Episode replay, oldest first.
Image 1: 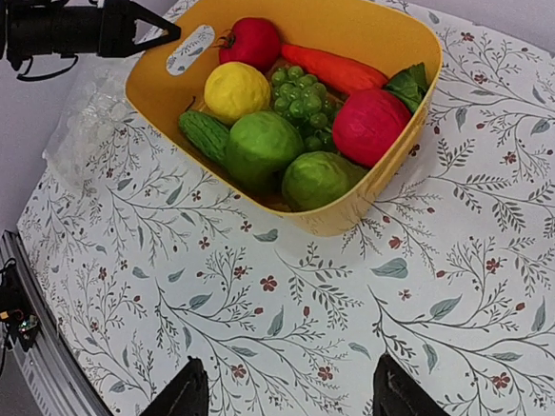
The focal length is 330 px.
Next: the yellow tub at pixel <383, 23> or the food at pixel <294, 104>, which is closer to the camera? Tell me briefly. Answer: Looks like the yellow tub.
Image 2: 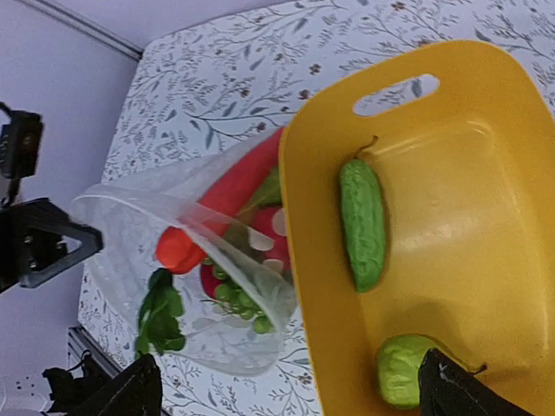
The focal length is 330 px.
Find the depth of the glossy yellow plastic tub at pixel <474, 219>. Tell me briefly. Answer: Maybe 270 mm.
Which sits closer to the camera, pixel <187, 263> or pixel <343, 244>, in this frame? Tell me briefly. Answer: Pixel <187, 263> is in front.
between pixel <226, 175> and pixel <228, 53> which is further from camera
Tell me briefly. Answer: Pixel <228, 53> is further.
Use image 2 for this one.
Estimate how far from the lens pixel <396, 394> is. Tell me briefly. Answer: I'd say 222 mm.
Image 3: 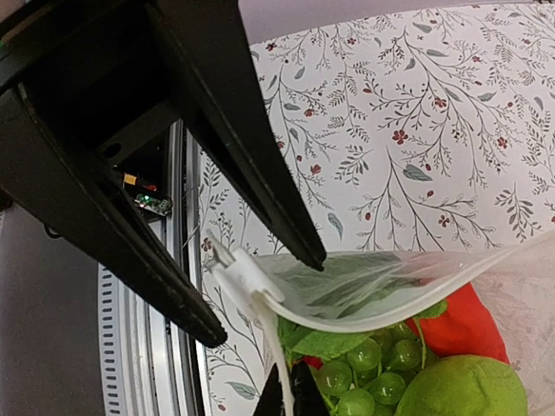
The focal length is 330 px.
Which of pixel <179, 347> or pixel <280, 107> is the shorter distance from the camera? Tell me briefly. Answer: Looks like pixel <179, 347>.
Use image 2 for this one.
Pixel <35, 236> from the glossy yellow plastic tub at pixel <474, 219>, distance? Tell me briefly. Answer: They're about 387 mm apart.
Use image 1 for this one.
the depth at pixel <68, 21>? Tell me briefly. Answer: Depth: 254 mm.
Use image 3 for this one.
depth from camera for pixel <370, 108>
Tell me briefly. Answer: Depth: 370 mm.
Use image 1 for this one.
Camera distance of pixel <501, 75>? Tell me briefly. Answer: Somewhere near 298 mm.
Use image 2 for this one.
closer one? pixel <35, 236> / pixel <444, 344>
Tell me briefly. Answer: The nearer one is pixel <35, 236>.
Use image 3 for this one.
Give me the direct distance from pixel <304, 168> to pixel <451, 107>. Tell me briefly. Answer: Estimated: 197 mm.
